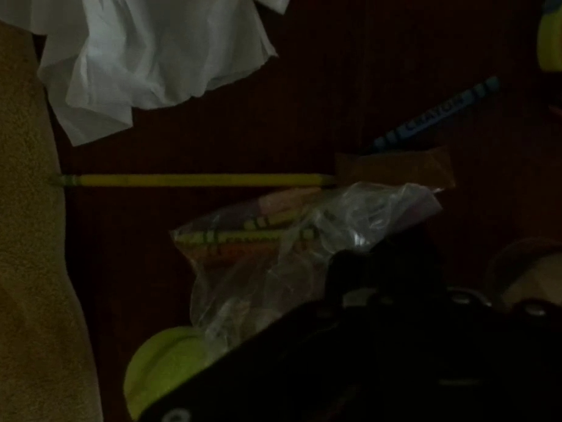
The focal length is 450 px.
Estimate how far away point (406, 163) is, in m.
0.24
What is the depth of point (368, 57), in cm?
24.2
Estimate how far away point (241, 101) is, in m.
0.25
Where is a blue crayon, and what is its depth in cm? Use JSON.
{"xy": [436, 112], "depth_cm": 24.6}
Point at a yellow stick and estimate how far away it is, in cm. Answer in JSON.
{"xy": [194, 180], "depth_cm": 26.9}
